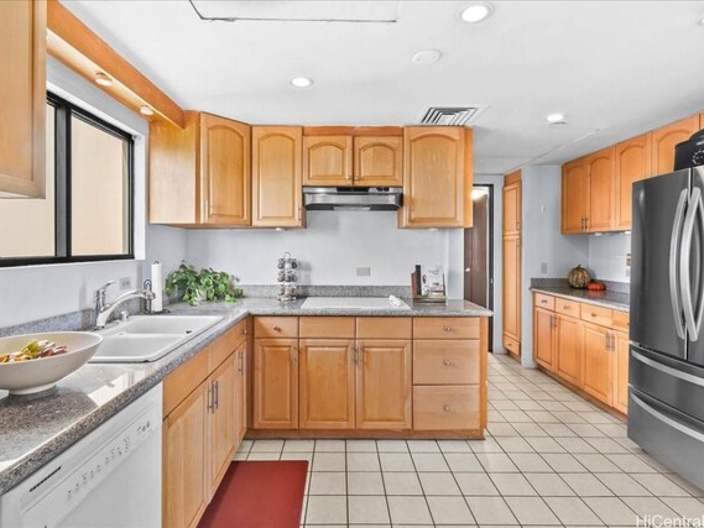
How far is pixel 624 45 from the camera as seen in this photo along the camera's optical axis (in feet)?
6.07

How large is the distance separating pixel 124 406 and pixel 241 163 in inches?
84.9

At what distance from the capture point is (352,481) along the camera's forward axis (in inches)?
87.8

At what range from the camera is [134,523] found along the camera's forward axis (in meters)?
1.18

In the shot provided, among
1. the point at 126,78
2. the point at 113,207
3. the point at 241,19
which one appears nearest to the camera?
the point at 241,19

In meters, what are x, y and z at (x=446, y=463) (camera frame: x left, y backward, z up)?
(-0.59, -2.45, -1.25)

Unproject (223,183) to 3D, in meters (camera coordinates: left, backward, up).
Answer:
(0.93, -2.78, 0.58)

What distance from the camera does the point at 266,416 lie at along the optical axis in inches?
105

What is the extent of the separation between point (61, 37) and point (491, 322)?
16.2 feet

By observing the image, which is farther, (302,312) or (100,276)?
(302,312)

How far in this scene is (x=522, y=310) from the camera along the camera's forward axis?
442 centimetres

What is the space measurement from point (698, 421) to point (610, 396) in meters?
1.09

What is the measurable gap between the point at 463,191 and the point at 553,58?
1.13 m

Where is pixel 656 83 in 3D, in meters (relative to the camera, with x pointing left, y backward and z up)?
(-1.74, -2.27, 1.04)

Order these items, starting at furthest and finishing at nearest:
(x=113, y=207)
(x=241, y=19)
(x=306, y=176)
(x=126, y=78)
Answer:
(x=306, y=176) > (x=113, y=207) > (x=126, y=78) > (x=241, y=19)

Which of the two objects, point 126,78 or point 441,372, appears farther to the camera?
point 441,372

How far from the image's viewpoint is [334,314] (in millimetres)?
2662

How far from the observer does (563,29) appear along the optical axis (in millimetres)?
1715

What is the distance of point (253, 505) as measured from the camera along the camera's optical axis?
201cm

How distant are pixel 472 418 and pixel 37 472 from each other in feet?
8.25

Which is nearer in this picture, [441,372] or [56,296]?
[56,296]

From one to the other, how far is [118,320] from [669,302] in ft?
10.2

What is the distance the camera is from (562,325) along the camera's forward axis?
378 cm
